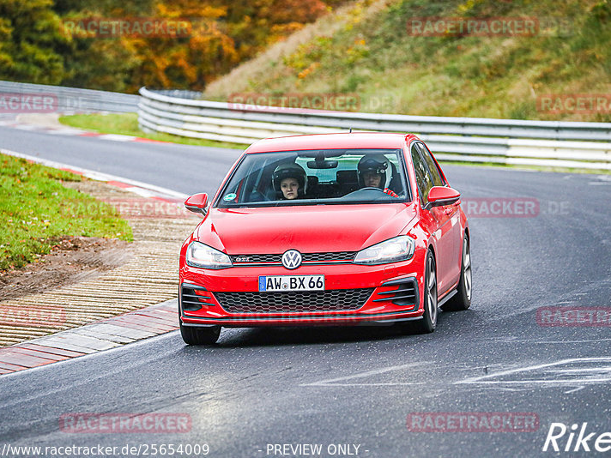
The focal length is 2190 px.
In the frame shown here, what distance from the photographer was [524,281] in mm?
22867

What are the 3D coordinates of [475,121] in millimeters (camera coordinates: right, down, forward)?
(3954, -2500, 50799)

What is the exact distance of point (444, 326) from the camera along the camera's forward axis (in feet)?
60.0

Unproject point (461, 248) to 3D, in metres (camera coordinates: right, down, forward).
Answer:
(1.44, 0.18, 20.21)

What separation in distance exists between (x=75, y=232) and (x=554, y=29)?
150ft

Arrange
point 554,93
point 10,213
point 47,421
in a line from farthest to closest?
point 554,93
point 10,213
point 47,421

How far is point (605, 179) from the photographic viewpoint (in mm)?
43792

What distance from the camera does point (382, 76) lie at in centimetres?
7724

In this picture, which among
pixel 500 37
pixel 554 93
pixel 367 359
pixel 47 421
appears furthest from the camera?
pixel 500 37

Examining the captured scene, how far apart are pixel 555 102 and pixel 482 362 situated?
151ft

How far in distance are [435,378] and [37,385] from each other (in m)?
2.88

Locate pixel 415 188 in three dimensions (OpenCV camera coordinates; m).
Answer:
(0.93, -0.34, 18.42)

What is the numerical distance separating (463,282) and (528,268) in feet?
15.4

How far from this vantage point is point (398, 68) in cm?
7818

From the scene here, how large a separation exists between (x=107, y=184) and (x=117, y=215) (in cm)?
710

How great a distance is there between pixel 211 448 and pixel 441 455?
4.16 feet

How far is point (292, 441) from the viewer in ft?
38.1

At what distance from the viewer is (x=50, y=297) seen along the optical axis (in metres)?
21.5

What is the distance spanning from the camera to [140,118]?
68269 mm

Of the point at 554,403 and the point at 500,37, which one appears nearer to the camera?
the point at 554,403

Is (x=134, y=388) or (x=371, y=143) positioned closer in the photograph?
(x=134, y=388)

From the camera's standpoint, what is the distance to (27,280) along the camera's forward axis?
75.6 ft

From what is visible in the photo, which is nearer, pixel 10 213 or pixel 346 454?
pixel 346 454
